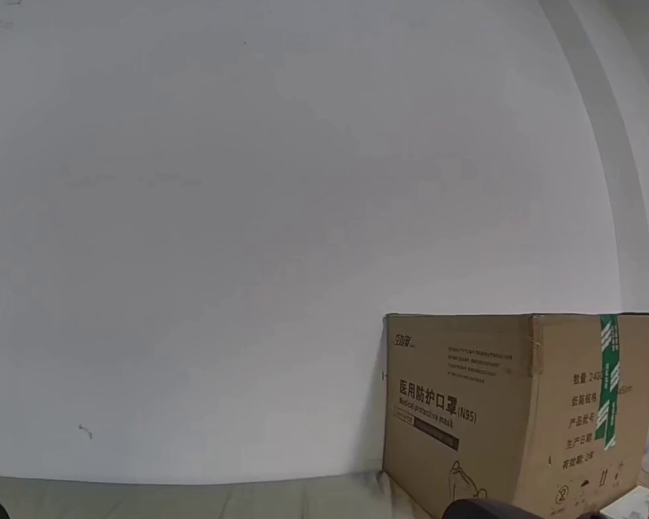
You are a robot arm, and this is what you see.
**Question:** Depth reading at the spot at pixel (546, 324)? In centimetres, please.
**Answer:** 60 centimetres

**Question:** Depth reading at the spot at pixel (411, 93)? In centimetres, please.
**Answer:** 133 centimetres

**Question:** Depth reading at the spot at pixel (175, 362)? In centimetres, please.
**Answer:** 96 centimetres

**Question:** Depth reading at the spot at pixel (256, 125)? In centimetres, please.
**Answer:** 114 centimetres

**Question:** Depth reading at the spot at pixel (245, 13)? In centimetres, please.
**Answer:** 121 centimetres

**Question:** Depth reading at the spot at pixel (528, 157)? In centimetres, please.
**Answer:** 147 centimetres

**Question:** Taking depth into account, what's the distance between the spot at pixel (528, 157) and the spot at pixel (411, 93)? In centimetres, please.
**Answer:** 58 centimetres

**Question:** How far into the scene is the spot at pixel (19, 426), counting from the camera? In centimetres, please.
**Answer:** 78 centimetres

